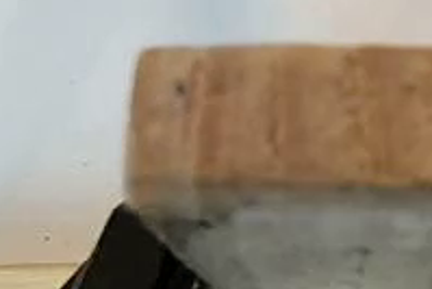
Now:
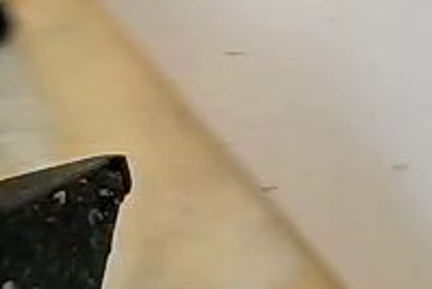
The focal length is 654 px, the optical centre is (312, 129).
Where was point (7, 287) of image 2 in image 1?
on the gripper
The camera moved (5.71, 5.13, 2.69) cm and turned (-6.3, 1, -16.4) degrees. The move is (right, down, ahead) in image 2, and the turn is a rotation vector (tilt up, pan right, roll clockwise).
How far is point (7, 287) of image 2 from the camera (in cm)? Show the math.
Match in image 1: it moves with the camera, so can't triangulate
Depth ≈ 6.8 cm
